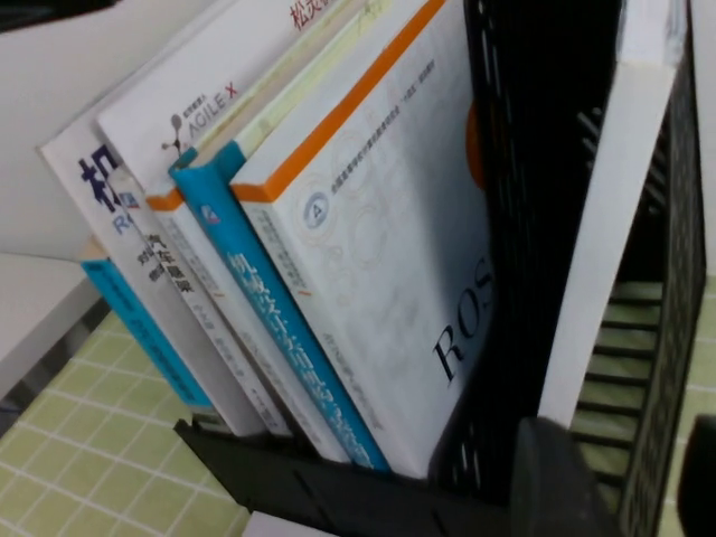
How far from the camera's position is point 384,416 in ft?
0.93

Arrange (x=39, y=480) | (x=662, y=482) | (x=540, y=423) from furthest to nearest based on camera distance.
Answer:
1. (x=39, y=480)
2. (x=662, y=482)
3. (x=540, y=423)

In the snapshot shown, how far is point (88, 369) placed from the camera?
59.7 cm

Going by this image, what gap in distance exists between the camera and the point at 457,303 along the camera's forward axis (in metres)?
0.34

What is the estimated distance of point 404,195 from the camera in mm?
283

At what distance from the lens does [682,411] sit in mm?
392

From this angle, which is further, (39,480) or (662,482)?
(39,480)

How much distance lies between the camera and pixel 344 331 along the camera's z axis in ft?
0.83

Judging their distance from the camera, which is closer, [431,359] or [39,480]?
[431,359]

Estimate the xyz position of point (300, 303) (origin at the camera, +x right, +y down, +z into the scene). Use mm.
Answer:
(-18, 10, 246)

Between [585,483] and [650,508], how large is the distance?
26.9 cm

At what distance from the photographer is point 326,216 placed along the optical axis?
23.6 cm

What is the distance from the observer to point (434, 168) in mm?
306

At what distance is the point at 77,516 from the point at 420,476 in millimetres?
288

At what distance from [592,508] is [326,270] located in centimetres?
16.6

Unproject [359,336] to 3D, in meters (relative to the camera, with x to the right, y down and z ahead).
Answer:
(0.004, 0.023, 0.261)

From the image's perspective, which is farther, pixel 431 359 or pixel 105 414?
pixel 105 414

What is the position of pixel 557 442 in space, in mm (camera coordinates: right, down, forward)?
(30, 24, 98)

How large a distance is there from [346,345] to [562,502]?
0.18 m

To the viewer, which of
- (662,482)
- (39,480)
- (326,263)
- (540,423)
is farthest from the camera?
(39,480)

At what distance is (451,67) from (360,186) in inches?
3.83

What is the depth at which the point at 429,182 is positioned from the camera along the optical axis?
30.3 centimetres
